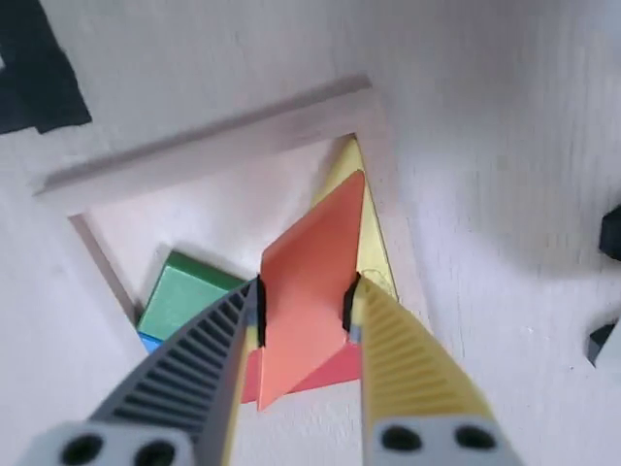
What's the camera's distance to the square wooden tray @ <214, 136>? [centimetres] Return JSON. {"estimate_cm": 15.4}
Which is nearer in depth, the yellow triangle @ <374, 248> or the spot at <243, 311>? Return JSON. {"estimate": "spot at <243, 311>"}
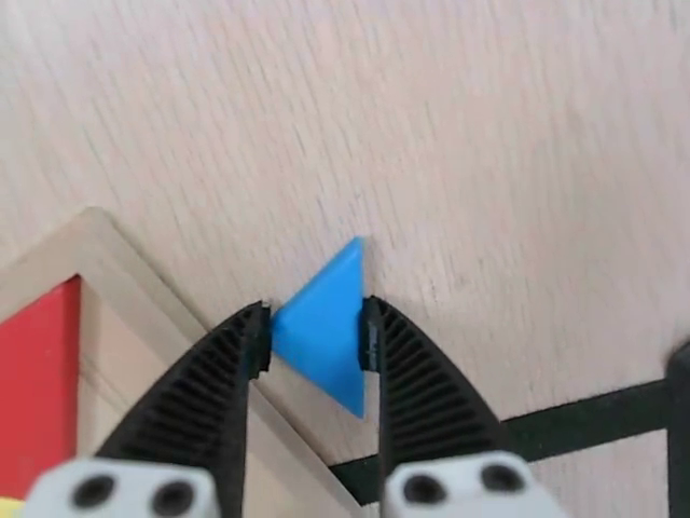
What's the camera's distance to the light blue triangle @ <325, 329>? [centimetres] Return JSON. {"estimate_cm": 12.0}
Which is nearer in depth, the spot at <561, 467> or the spot at <179, 274>? Return JSON. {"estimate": "spot at <179, 274>"}
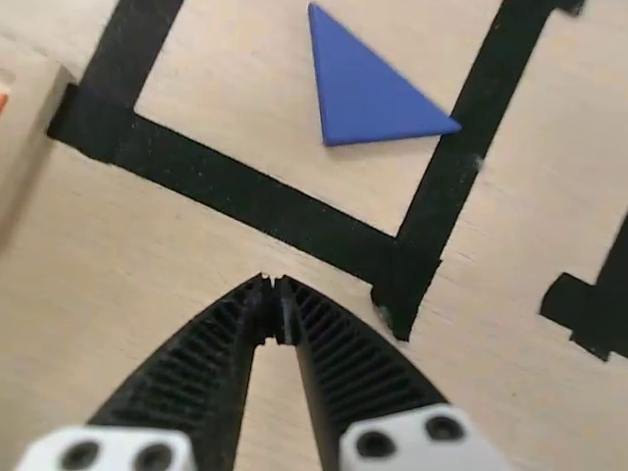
What's the camera's distance to the dark blue triangle @ <368, 93>? [centimetres] Return JSON. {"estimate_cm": 14.9}
Which is nearer in depth, the spot at <613, 382> or the spot at <28, 300>? Return JSON. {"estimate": "spot at <28, 300>"}
